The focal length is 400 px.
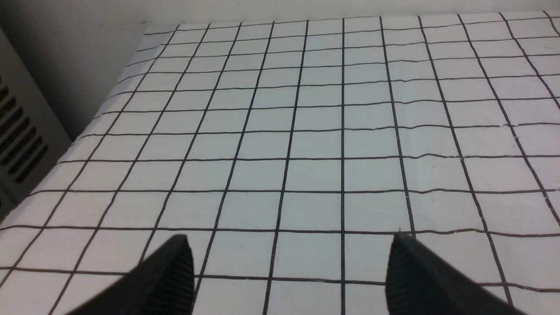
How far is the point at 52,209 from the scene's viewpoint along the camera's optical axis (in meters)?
0.349

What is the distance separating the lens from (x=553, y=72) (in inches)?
16.25

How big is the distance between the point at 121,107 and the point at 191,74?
0.092 metres

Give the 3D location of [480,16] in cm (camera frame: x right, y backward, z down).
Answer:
(25.6, -51.8, -18.1)

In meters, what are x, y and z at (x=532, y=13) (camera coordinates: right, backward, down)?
(0.317, -0.507, -0.181)

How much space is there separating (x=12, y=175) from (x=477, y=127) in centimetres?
60.6

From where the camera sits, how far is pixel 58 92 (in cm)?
76.2

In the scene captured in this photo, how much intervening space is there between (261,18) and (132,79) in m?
0.205

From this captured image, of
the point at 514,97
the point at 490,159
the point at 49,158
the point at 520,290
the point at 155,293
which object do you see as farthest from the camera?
the point at 49,158

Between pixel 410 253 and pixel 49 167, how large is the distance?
0.679 metres

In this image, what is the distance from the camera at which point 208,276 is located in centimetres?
28.1

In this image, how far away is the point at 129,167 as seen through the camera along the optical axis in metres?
0.378

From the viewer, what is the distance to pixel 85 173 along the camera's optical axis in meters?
0.379

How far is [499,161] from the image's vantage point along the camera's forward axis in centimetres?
33.0

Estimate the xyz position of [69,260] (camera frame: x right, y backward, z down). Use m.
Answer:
(-0.159, -0.305, 0.078)

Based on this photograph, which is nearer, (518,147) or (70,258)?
(70,258)

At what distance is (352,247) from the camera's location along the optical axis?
285mm

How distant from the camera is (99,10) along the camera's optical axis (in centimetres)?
62.9

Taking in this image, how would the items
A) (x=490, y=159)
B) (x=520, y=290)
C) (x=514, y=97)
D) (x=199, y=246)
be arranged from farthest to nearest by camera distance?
(x=514, y=97) → (x=490, y=159) → (x=199, y=246) → (x=520, y=290)

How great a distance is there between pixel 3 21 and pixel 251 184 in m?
0.602

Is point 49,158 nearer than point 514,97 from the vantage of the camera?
No

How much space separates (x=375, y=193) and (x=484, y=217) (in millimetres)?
78

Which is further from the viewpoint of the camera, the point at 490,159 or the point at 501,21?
the point at 501,21
